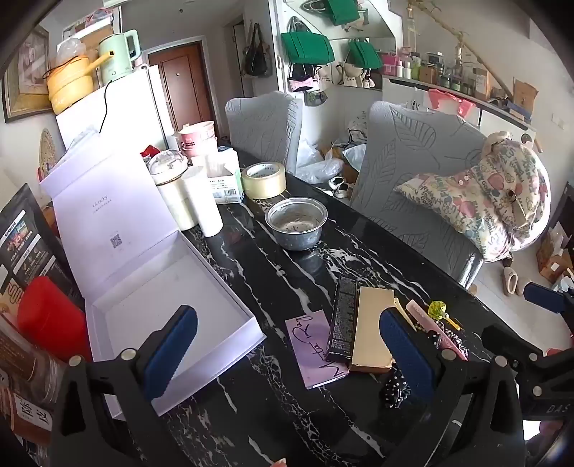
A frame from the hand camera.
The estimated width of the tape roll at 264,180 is 9.9 centimetres.
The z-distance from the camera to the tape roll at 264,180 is 46.7 centimetres.
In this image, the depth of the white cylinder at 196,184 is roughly 34.2 centimetres.
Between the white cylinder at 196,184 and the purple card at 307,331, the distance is 28.7 centimetres.
